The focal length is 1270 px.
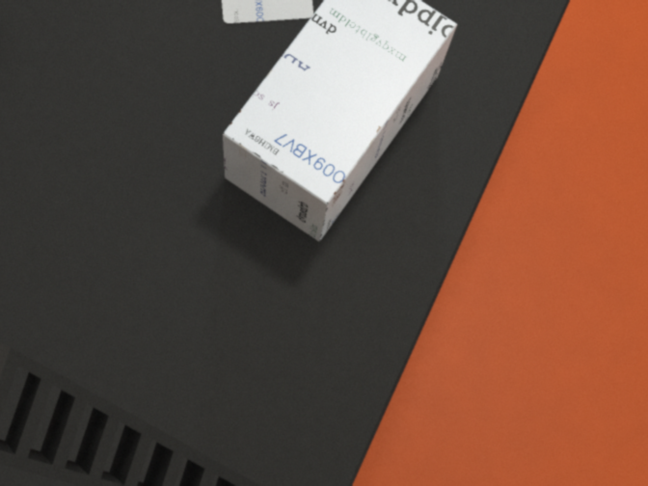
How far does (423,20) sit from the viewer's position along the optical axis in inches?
26.89

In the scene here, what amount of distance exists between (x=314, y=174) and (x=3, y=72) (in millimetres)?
211

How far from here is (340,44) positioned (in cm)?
67.7

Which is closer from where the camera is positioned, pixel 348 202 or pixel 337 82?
pixel 337 82

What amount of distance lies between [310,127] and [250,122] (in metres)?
0.031

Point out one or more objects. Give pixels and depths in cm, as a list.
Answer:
- box (334, 106): 66.7 cm

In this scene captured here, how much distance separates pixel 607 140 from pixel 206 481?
114.2cm

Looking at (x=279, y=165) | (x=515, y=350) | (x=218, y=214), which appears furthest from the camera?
(x=515, y=350)

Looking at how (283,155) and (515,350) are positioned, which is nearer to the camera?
(283,155)

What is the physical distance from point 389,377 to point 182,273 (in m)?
0.130

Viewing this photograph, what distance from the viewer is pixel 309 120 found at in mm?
665

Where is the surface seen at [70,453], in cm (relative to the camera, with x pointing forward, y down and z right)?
(68.8, 11.4, -13.7)

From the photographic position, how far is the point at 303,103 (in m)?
0.667

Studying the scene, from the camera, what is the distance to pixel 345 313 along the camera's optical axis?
2.351 ft

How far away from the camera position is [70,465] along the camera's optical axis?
12.95 inches

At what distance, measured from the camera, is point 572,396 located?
4.361 ft

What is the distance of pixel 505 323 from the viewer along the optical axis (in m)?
1.345

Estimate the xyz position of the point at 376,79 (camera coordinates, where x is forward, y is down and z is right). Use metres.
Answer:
(0.673, -0.086, 0.028)
